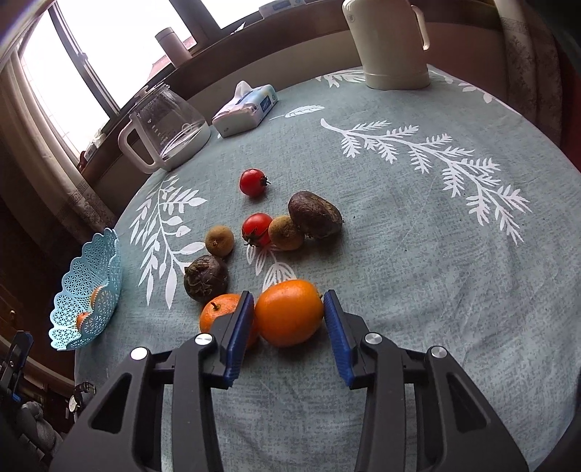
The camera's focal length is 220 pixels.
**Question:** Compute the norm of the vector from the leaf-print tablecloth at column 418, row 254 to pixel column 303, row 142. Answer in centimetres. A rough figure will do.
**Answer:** 20 cm

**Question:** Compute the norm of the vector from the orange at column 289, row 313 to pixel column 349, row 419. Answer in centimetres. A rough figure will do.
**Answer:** 7 cm

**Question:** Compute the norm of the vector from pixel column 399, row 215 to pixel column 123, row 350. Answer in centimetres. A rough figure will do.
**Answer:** 30 cm

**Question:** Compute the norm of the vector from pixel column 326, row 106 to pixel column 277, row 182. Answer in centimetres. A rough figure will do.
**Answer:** 17 cm

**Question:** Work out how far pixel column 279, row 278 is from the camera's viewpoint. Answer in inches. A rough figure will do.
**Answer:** 6 in

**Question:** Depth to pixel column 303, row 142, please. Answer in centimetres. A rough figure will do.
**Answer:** 26 cm

